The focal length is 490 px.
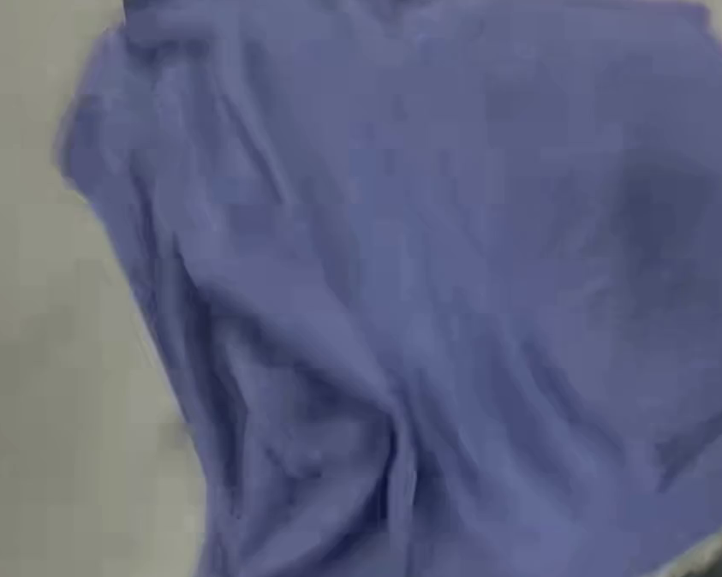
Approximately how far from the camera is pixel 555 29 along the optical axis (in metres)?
0.295

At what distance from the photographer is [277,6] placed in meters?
0.272

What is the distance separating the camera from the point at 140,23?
10.30 inches

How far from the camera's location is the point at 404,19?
0.911 ft

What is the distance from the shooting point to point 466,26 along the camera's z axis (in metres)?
0.283

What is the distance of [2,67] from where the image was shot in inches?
9.57

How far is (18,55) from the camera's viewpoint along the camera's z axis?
0.248 m

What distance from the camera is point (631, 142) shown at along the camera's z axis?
0.267 metres

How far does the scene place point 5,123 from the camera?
0.224m

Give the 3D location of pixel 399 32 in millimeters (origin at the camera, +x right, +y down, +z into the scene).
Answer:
(24, -157, 275)

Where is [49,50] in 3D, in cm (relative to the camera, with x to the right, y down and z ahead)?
(-19.4, -16.2, 25.1)
